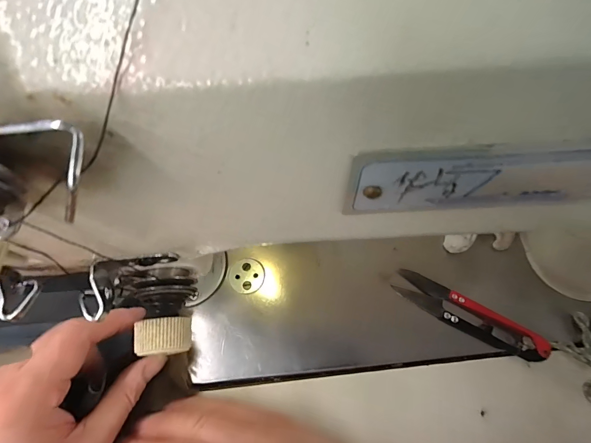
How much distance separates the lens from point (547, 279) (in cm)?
25.3

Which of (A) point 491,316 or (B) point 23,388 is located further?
(A) point 491,316

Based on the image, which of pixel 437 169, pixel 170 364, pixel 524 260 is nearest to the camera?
pixel 437 169

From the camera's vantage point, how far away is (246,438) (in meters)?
0.182

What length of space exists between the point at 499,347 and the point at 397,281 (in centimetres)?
8.1

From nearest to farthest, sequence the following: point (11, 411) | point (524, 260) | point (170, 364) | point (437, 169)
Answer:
point (437, 169) < point (11, 411) < point (170, 364) < point (524, 260)

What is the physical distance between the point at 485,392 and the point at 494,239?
109 millimetres

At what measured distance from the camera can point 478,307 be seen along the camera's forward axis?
247mm

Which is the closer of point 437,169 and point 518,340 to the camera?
point 437,169

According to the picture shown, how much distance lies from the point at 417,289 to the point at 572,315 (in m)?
0.111

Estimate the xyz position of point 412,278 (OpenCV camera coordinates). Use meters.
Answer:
(0.086, 0.042, 0.256)

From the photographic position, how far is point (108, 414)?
19.5 cm

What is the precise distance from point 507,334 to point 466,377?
44 mm

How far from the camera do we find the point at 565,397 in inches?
9.09

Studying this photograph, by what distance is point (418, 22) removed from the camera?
184 millimetres

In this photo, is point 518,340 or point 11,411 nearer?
point 11,411

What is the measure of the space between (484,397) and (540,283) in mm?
97

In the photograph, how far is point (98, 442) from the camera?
0.187m

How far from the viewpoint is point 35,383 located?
0.168 m

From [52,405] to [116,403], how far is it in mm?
37

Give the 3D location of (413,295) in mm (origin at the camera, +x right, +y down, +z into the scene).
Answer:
(86, 54, 253)

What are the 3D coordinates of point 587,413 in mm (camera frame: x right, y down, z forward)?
(188, 124, 222)

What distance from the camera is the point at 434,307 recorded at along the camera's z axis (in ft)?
0.815
